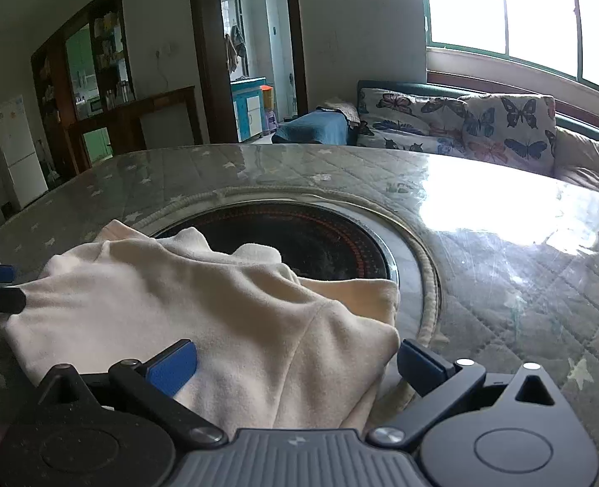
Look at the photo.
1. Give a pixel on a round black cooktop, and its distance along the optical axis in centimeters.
<296, 239>, 25.9 centimeters
